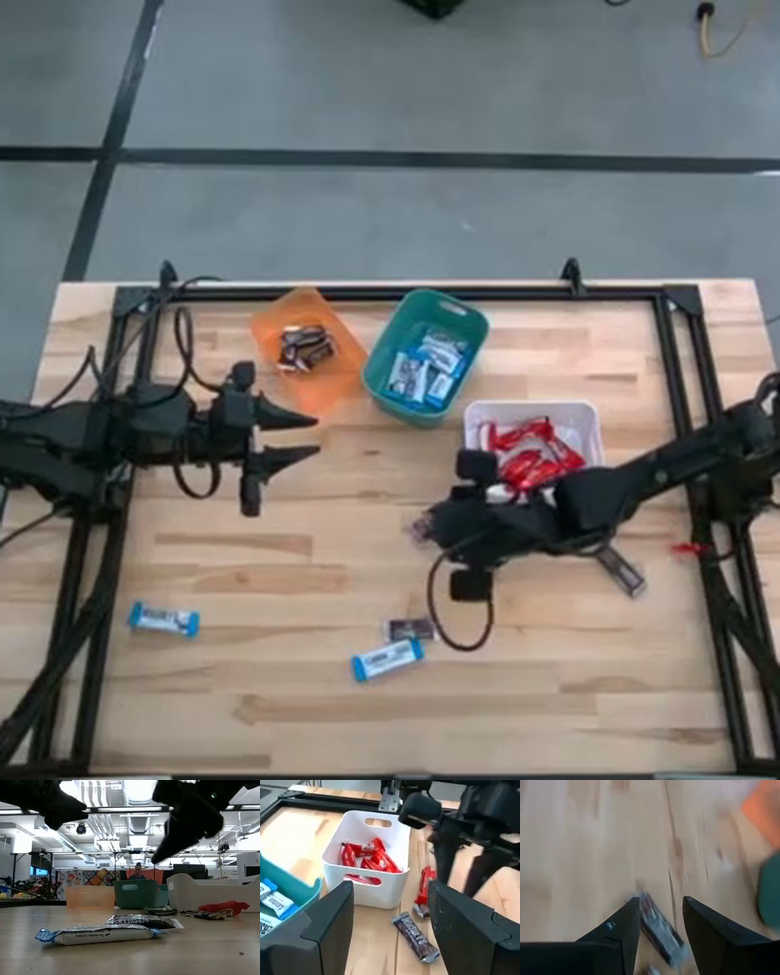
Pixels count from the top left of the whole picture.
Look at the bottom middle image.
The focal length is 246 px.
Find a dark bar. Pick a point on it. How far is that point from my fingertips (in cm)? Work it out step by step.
Where the fingertips would meet: at (392, 890), depth ≈ 11.0 cm
Dark bar: at (419, 937), depth ≈ 35.0 cm
Forward = object depth - fingertip depth = 35.0 - 11.0 = 24.0 cm
Right of the fingertips ≈ 6.1 cm
Down from the fingertips ≈ 10.9 cm
Distance = sqrt(forward^2 + right^2 + down^2) = sqrt(24.0^2 + 6.1^2 + 10.9^2) = 27.1 cm
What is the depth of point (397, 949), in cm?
33.9
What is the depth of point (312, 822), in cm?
63.2
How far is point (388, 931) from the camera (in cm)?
36.3
